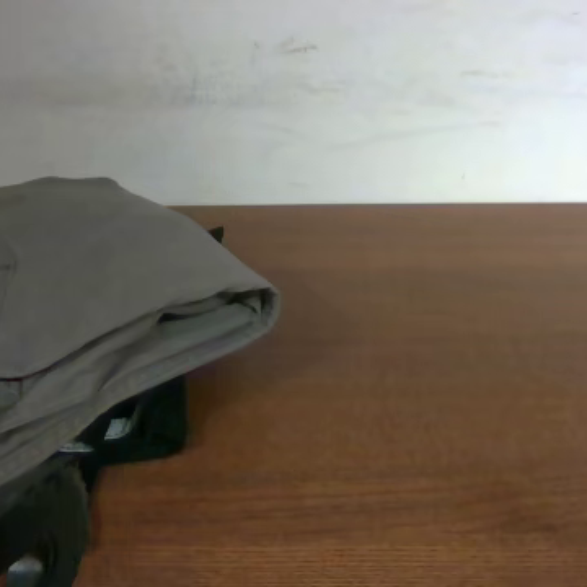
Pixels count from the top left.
From the hand's current position, the cloth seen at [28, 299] is to the left.
Moving straight along its axis, the tool tip reaches the level of the cloth after 7.9 inches.
